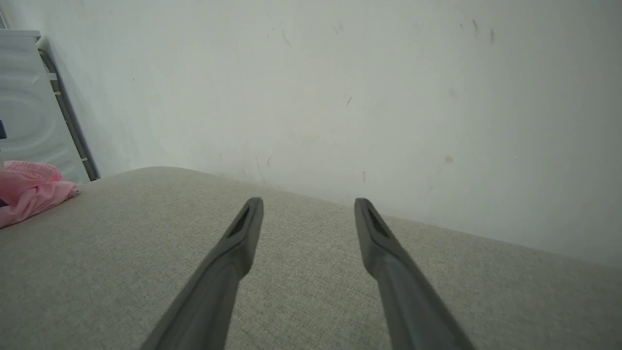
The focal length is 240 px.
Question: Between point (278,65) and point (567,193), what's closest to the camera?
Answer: Point (567,193).

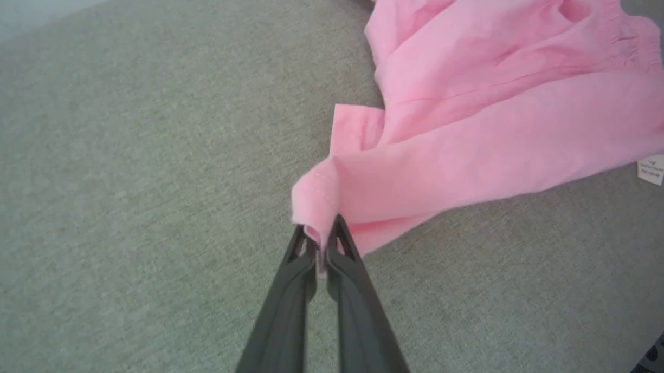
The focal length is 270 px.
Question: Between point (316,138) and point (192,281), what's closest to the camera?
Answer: Point (192,281).

